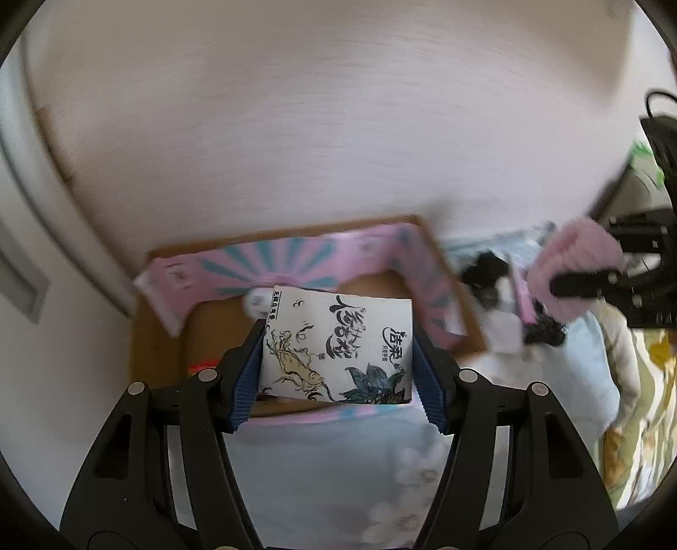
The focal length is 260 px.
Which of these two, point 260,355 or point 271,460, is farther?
point 271,460

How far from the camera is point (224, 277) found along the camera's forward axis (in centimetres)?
29.5

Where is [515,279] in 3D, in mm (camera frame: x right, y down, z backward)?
(290, 4, -349)

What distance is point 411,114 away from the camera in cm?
22.9

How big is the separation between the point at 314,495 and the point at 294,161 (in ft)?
1.130

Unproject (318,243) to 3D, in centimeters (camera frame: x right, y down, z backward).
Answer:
(-2.0, -3.8, -28.8)

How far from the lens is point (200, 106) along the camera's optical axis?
0.554 ft

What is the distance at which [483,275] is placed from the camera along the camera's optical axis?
0.333 m

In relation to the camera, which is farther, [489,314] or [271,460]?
[489,314]

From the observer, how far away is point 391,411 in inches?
10.17

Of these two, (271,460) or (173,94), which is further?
(271,460)

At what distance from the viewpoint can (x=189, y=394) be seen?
0.216 ft

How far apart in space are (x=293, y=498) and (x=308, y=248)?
0.280 m

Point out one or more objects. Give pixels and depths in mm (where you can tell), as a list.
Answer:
- open cardboard box [160,342]
- white tissue pack [338,342]: 102 mm

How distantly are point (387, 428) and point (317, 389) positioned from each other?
20.5 centimetres

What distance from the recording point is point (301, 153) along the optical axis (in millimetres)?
234

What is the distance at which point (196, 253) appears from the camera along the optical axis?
26.2 cm

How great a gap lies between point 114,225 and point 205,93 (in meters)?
0.182
